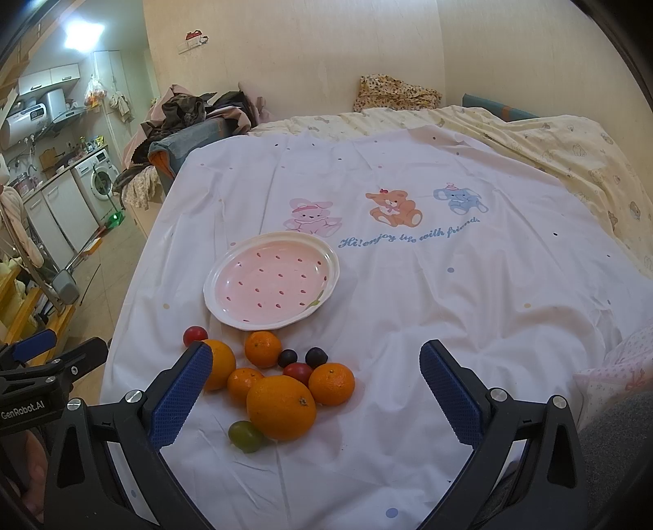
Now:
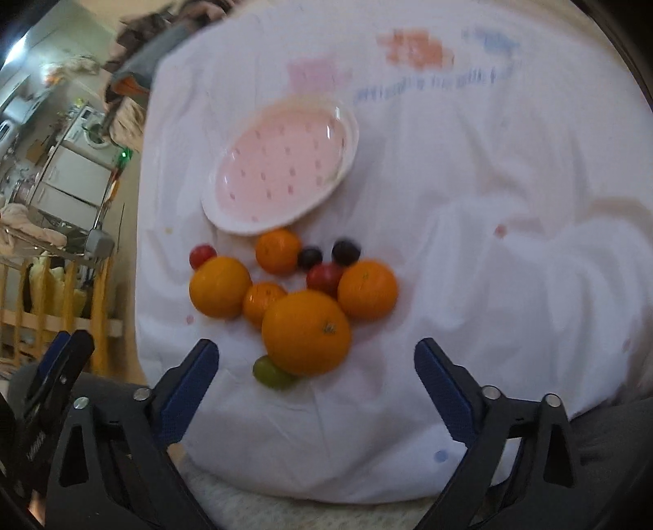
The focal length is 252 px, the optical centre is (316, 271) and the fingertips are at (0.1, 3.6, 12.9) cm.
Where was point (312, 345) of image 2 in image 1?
[290, 410]
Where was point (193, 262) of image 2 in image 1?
[186, 338]
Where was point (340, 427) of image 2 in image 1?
[301, 485]
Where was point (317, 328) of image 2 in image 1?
[294, 399]
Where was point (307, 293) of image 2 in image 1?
[287, 377]
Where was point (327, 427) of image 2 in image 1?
[288, 486]
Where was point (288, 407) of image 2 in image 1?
[254, 467]
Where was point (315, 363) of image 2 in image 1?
[289, 425]
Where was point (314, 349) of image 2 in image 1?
[291, 413]
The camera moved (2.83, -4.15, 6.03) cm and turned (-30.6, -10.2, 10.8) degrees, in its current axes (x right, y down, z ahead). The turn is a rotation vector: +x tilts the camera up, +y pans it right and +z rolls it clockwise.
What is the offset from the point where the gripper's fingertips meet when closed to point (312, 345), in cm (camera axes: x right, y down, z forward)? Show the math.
Match in image 1: (290, 410)
Lens distortion: too large to triangulate
Depth ≈ 15.1 cm
Right of the camera ≈ -0.2 cm
Down from the camera ≈ 4.6 cm
Offset = (right, down, depth) − fingertips = (-0.2, 4.6, 15.1) − (0.1, 3.6, 12.9) = (-0.3, 1.0, 2.2) cm
Between the fingers? no
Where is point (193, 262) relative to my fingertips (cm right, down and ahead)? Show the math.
Match in image 1: (186, 338)
Lens distortion: large, but it mostly cancels out here
With the camera's turn undone = (186, 338) rotated by (30.6, 10.2, -10.8) degrees = (242, 218)
Shift in x = 242 − 193 = 49 px
Pixels from centre = 242 − 316 = -74 px
Depth = (focal length × move right − pixels from centre × move ahead) / shift = (252 × 2.83 − (-74) × 6.03) / 49 = (713.16 − (-446.22)) / 49 = 1159.38 / 49 = 23.7 cm
Right of the camera ≈ -12.6 cm
Down from the camera ≈ -0.9 cm
Offset = (right, down, depth) − fingertips = (-12.6, -0.9, 23.7) − (0.1, 3.6, 12.9) = (-12.7, -4.5, 10.8) cm
Between the fingers? no
